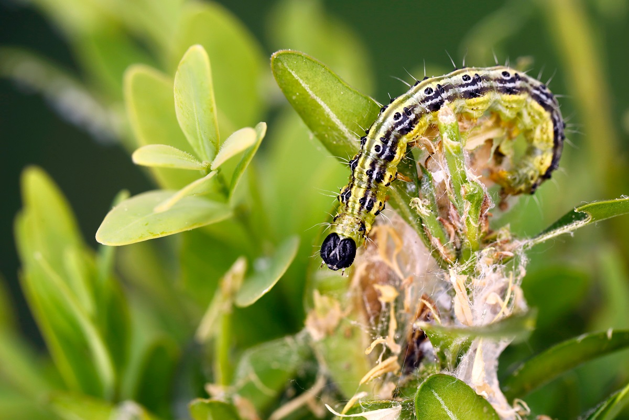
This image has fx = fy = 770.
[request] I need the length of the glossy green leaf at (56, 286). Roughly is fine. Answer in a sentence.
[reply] I make the glossy green leaf at (56, 286) about 2 cm.
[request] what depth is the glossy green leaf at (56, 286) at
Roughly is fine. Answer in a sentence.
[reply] I'd estimate 6 cm.
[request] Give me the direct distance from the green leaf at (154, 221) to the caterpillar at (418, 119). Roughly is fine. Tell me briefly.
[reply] Around 2 cm, point to point.
